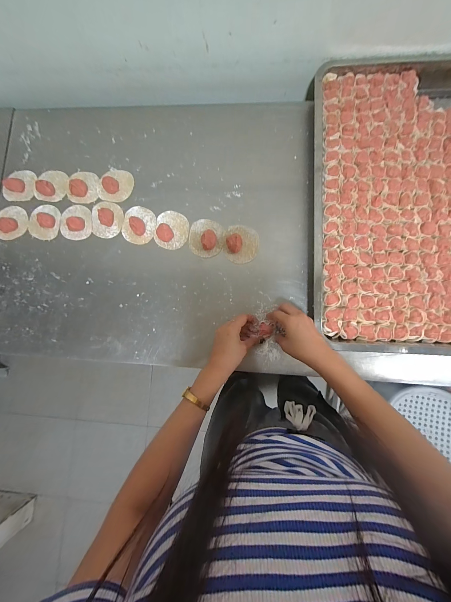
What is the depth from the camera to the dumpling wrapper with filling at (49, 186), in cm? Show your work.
Edge pixels: (34, 186), (68, 186)
Real size parallel to the image plane ≈ 7.9 cm
Size in pixels = 68 − 34 = 34 px
Focal length ≈ 240 px
Distance = focal length × real size / size in pixels = 240 × 7.9 / 34 = 55.8 cm
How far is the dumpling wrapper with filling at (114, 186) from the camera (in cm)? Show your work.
Edge pixels: (99, 185), (134, 185)
Real size parallel to the image plane ≈ 8.1 cm
Size in pixels = 134 − 99 = 35 px
Distance = focal length × real size / size in pixels = 240 × 8.1 / 35 = 55.5 cm
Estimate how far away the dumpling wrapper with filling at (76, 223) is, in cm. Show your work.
Edge pixels: (76, 205), (76, 241)
Real size parallel to the image plane ≈ 8.3 cm
Size in pixels = 241 − 205 = 36 px
Distance = focal length × real size / size in pixels = 240 × 8.3 / 36 = 55.3 cm
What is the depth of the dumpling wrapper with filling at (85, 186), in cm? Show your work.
Edge pixels: (67, 188), (99, 188)
Real size parallel to the image plane ≈ 7.3 cm
Size in pixels = 99 − 67 = 32 px
Distance = focal length × real size / size in pixels = 240 × 7.3 / 32 = 54.8 cm
